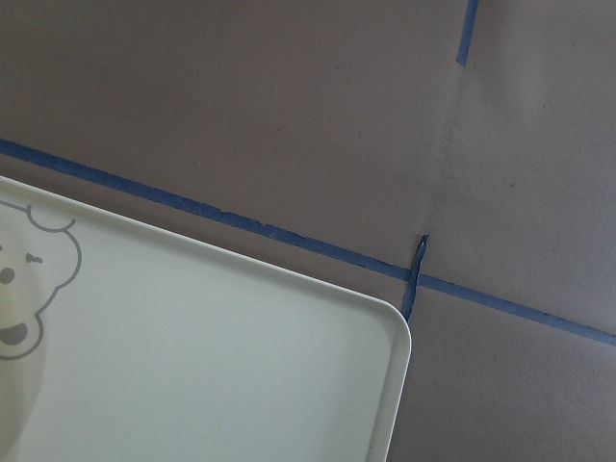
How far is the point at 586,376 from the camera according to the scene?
0.41m

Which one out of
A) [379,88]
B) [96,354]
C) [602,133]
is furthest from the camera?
[602,133]

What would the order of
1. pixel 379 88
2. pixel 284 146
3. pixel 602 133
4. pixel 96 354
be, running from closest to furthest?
pixel 96 354 → pixel 284 146 → pixel 379 88 → pixel 602 133

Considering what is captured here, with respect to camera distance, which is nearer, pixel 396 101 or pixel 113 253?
pixel 113 253

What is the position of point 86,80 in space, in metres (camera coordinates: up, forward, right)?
(0.112, 0.326, -0.162)

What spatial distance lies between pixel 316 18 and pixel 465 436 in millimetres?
373

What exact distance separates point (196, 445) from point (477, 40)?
425 millimetres

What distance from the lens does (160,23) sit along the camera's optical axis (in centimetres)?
34.7

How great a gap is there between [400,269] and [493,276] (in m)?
0.09

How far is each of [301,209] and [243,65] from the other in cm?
12.5

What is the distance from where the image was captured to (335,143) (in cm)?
37.3

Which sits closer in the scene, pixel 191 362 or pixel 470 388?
pixel 191 362

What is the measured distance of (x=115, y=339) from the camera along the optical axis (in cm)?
30.6

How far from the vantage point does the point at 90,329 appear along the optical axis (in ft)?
0.99

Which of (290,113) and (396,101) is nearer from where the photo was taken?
(290,113)

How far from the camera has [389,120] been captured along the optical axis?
390 mm

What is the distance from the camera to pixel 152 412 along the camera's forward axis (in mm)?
306

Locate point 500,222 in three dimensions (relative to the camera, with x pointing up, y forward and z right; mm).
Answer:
(10, 407, 175)

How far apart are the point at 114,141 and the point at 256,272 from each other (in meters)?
0.14

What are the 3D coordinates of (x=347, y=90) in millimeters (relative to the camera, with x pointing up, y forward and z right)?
(122, 382, 34)

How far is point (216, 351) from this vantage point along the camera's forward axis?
12.73 inches

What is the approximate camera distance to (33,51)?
1.046 feet

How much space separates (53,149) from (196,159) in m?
0.10
